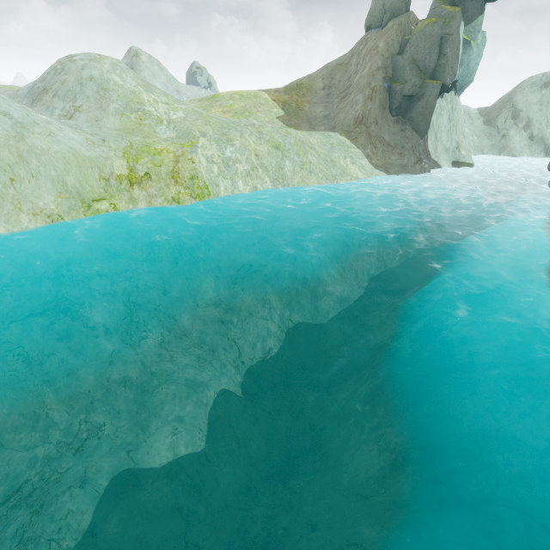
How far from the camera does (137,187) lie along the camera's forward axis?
16266mm

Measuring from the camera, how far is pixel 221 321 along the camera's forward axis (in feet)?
49.6

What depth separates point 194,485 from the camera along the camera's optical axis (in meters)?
10.3

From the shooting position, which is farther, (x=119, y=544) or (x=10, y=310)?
(x=10, y=310)

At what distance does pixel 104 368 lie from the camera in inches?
444

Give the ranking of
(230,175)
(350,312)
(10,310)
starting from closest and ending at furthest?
(10,310) → (350,312) → (230,175)

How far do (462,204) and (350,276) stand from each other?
68.0 feet

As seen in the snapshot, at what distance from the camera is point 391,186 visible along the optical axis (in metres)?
27.2

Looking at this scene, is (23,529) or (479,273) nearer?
(23,529)

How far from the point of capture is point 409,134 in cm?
3002

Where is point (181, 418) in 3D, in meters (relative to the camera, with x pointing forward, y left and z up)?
(11.05, 3.75, -5.78)

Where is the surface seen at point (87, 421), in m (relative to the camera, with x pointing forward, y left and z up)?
(10.27, 7.01, -5.47)

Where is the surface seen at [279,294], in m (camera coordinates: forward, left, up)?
(16.72, -0.29, -1.18)

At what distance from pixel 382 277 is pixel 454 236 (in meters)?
11.9

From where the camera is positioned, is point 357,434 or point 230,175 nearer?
point 357,434

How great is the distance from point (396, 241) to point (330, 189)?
7.22m

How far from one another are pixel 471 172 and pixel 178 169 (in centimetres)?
3502

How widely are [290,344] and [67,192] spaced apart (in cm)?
1472

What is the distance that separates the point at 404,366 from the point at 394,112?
29930mm

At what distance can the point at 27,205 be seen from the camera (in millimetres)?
12820

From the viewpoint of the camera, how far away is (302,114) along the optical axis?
109ft

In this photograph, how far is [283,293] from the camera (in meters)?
16.8

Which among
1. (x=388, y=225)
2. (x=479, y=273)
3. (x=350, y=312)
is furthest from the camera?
(x=388, y=225)
